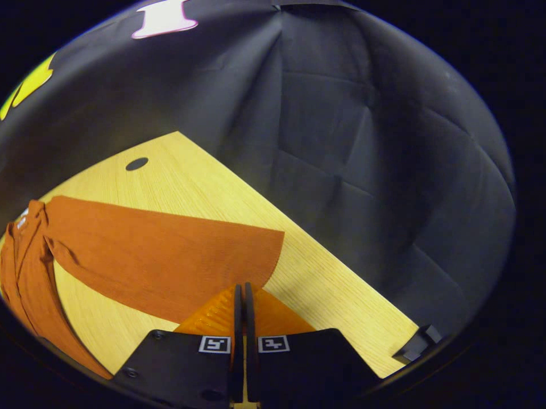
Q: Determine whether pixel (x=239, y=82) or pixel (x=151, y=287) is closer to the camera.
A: pixel (x=151, y=287)
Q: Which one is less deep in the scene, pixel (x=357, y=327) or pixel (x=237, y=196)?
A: pixel (x=357, y=327)
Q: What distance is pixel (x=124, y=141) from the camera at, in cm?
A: 34.8
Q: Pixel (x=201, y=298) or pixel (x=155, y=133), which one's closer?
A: pixel (x=201, y=298)
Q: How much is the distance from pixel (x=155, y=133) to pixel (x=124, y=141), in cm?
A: 9.6
